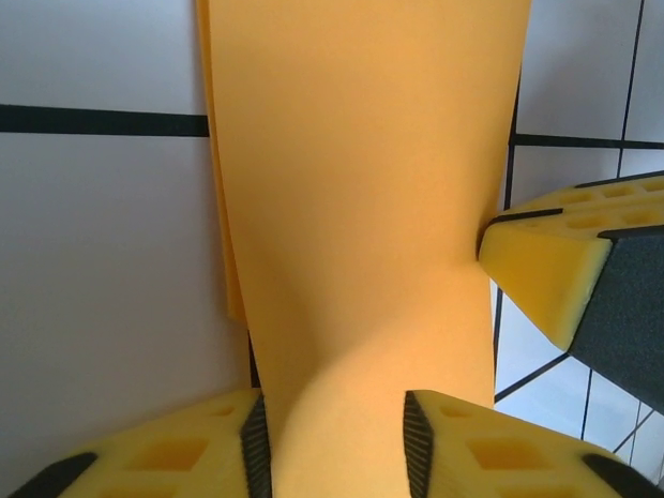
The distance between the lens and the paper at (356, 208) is 0.106 metres.
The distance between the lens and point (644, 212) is 0.115 metres.
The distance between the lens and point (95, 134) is 0.070 metres.
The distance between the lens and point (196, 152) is 0.080 metres.
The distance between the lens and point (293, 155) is 0.093 metres.
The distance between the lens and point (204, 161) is 0.081 metres.
